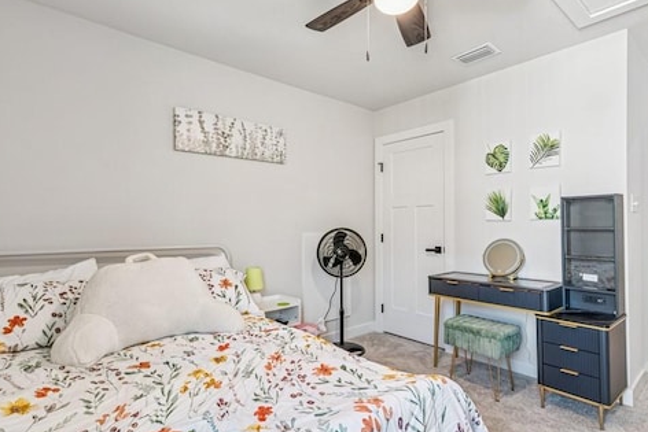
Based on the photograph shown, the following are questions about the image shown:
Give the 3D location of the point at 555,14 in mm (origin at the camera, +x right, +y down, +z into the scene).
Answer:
(1455, -1267, 2276)

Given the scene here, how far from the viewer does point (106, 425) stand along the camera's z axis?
3.69 ft

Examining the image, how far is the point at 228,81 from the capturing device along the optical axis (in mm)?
3149

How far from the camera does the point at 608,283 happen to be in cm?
244

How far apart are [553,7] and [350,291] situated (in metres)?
2.93

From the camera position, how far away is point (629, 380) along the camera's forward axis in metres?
2.44

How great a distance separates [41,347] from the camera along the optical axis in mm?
1843

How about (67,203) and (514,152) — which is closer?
(67,203)

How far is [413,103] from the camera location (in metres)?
3.87

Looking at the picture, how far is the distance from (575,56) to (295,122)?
2338mm

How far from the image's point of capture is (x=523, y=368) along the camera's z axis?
116 inches

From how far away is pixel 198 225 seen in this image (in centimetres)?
296

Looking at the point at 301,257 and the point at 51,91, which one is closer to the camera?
the point at 51,91

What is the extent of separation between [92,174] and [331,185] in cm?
210

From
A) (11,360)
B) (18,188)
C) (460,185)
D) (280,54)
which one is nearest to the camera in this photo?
(11,360)

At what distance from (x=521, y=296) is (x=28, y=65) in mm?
3498

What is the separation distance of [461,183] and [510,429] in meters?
2.01

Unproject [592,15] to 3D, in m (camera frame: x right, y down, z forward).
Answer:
(1.68, -1.25, 2.26)

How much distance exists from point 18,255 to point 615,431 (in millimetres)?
3598

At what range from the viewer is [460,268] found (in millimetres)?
3399

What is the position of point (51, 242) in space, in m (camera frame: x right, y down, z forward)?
(-1.65, 0.16, 2.36)

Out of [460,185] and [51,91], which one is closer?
[51,91]

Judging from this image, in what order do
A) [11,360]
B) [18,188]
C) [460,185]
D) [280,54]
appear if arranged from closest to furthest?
[11,360]
[18,188]
[280,54]
[460,185]
